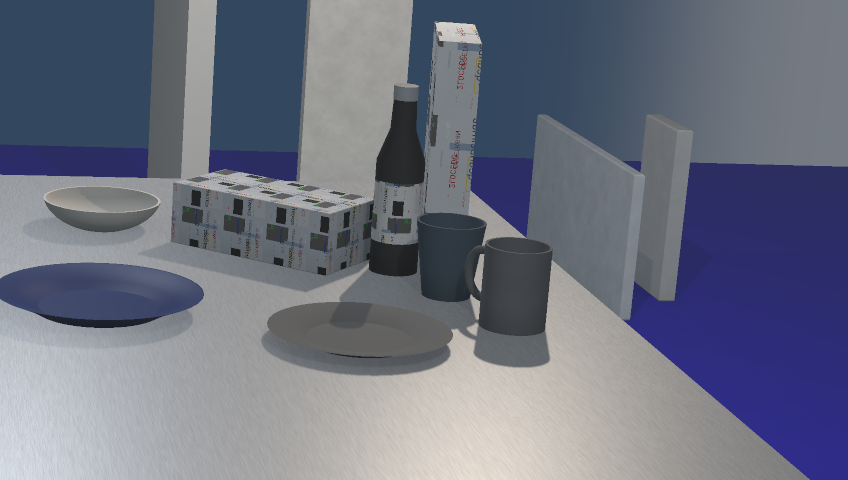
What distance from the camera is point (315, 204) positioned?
2.27 metres

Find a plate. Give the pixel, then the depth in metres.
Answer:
(99,293), 2.082 metres

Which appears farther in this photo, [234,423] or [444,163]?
[444,163]

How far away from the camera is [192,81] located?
502.8 centimetres

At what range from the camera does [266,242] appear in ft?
7.47

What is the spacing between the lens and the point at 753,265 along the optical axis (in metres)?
5.72

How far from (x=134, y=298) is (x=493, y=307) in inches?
15.78

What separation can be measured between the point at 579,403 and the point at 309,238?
0.52m

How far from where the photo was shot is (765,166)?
731.5 centimetres

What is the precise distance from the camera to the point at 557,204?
5508 mm

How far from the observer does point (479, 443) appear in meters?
1.71

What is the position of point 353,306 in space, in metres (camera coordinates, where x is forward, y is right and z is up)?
(2.077, -0.079, -0.074)

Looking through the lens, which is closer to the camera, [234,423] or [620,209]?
[234,423]

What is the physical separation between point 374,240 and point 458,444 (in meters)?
0.60

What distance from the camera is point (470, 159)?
7.831ft

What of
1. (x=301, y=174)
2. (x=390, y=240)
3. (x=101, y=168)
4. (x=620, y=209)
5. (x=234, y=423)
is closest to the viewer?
(x=234, y=423)

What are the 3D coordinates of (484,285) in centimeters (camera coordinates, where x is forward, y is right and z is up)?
(207.1, 6.8, -5.1)

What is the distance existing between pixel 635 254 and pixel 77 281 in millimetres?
3013
